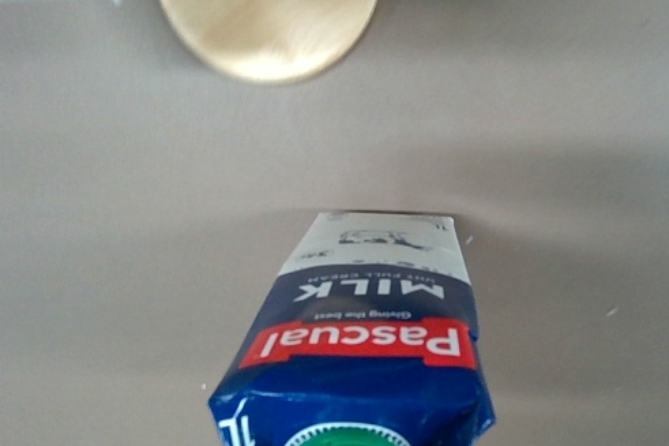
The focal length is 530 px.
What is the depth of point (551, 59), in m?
0.293
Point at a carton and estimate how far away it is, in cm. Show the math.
Position in the image: (364, 349)
Opposite edges: (210, 403), (491, 403)
Size in the image = 491 - 210 = 281 px
Physical size: about 6.5 cm
Distance from the camera = focal length * physical size / size in the image = 530 * 6.5 / 281 = 12.3 cm
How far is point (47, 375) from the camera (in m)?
0.370
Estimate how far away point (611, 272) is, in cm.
32.4
